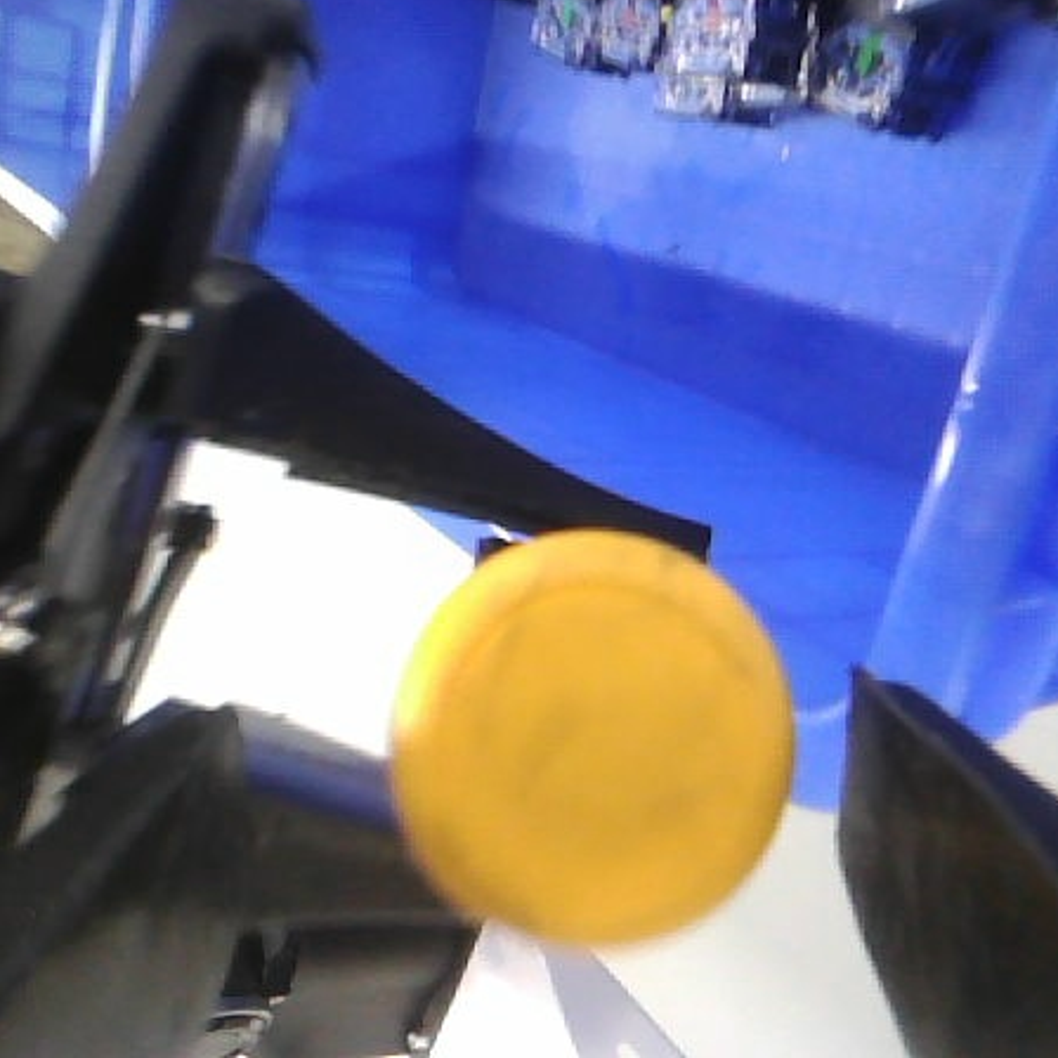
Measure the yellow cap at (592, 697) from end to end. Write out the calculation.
Actual size ≈ 3.7 cm
Edges: (592, 532), (592, 943)
Apparent size = 943 − 532 = 411 px
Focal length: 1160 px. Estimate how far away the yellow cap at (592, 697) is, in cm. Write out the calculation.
Distance = focal length × actual size / apparent size = 1160 × 3.7 / 411 = 10.4 cm
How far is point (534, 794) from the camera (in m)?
0.106
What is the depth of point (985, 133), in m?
0.341
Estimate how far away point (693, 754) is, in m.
0.106
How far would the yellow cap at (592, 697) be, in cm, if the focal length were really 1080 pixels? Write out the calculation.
Distance = focal length × actual size / apparent size = 1080 × 3.7 / 411 = 9.7 cm
